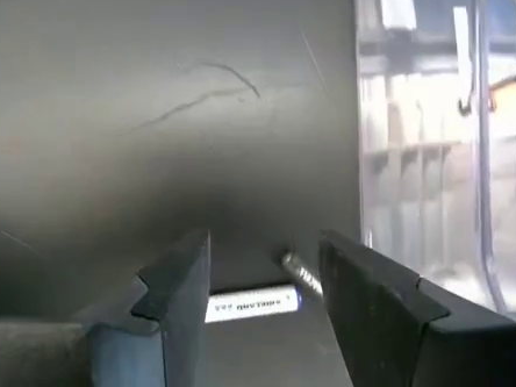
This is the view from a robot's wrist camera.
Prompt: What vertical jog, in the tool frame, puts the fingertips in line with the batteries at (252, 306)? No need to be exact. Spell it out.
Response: two inches down

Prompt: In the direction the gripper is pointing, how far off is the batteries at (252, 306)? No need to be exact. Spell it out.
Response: two inches

